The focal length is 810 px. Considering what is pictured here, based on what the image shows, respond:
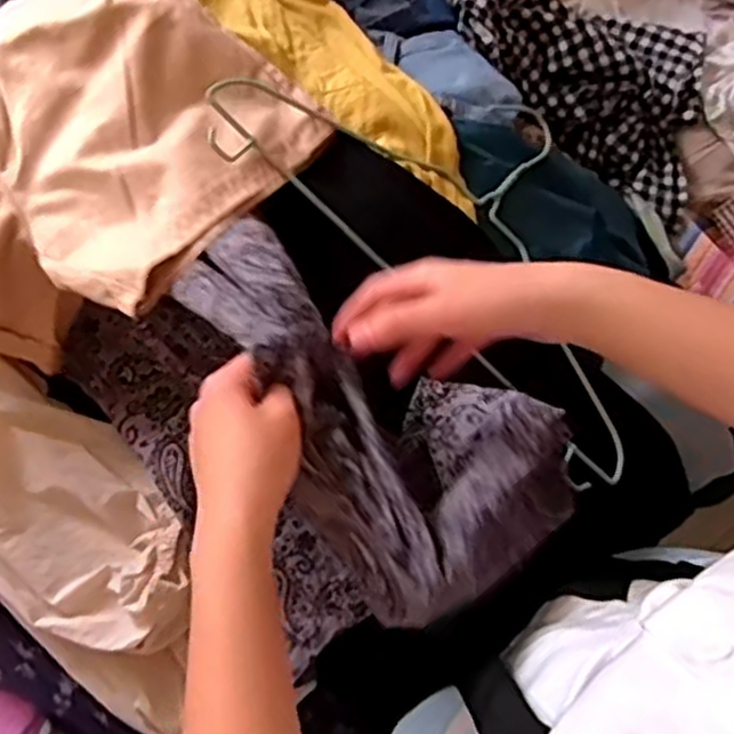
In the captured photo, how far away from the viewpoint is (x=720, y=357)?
408mm

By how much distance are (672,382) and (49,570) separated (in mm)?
489

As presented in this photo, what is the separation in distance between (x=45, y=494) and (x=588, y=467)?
1.427 ft

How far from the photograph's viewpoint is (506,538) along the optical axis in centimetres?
54.9

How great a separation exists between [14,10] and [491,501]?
545 mm

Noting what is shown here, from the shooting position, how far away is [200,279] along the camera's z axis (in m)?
0.527

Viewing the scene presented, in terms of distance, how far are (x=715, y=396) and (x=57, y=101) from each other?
502mm

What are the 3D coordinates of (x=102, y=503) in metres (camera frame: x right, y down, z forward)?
(-0.210, 0.104, 0.645)

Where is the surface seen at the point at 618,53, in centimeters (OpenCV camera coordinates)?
(26.5, -33.6, 84.0)

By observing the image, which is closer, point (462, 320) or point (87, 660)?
point (462, 320)

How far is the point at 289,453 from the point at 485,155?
34.3cm

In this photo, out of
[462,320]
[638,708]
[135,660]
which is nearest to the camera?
[638,708]

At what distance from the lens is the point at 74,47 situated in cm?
59.7

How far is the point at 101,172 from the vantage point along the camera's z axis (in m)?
0.569

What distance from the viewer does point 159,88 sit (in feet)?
1.957

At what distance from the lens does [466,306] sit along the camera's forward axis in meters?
0.439

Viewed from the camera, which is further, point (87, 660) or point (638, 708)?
point (87, 660)

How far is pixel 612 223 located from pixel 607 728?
1.770 feet

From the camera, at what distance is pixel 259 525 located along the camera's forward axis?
429 mm

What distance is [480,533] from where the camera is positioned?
49.6 cm

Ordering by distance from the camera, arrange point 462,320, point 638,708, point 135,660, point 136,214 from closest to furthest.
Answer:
1. point 638,708
2. point 462,320
3. point 136,214
4. point 135,660

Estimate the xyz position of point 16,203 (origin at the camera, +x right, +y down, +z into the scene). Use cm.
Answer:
(-26.4, -12.4, 58.6)
